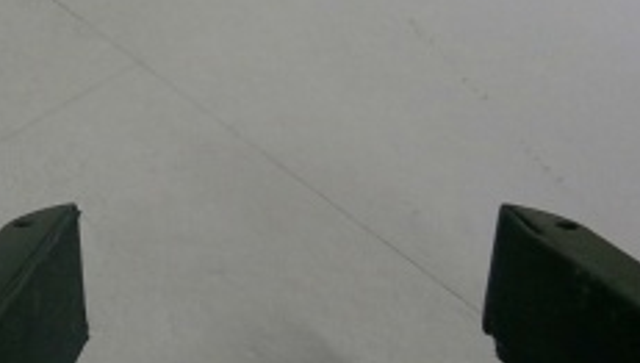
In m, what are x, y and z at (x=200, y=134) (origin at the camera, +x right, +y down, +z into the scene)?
(-0.035, -0.014, 0.173)

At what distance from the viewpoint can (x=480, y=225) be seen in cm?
17.3

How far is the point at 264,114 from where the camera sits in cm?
18.4

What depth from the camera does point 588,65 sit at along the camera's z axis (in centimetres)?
23.9

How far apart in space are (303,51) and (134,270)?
0.10m

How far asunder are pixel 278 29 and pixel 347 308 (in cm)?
11.0

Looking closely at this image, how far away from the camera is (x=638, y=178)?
202mm

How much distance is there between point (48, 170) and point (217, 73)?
0.06m

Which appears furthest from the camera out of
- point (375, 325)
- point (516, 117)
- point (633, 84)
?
point (633, 84)

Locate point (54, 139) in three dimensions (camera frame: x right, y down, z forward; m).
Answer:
(-0.074, -0.012, 0.160)

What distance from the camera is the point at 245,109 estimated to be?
184 millimetres

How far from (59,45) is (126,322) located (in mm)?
102

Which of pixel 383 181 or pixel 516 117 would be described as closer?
pixel 383 181

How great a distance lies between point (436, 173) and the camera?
0.602 ft

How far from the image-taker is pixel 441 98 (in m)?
0.21

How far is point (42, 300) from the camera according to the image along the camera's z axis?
7.3 cm

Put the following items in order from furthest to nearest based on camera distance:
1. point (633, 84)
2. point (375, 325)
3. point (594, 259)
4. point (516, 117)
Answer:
point (633, 84), point (516, 117), point (375, 325), point (594, 259)

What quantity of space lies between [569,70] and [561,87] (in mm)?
12

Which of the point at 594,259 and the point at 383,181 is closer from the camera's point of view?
the point at 594,259

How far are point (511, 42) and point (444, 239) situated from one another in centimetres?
10.4

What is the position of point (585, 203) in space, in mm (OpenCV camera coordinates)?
(77, 7, 189)

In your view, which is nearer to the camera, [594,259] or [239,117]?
[594,259]

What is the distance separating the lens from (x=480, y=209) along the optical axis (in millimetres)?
178
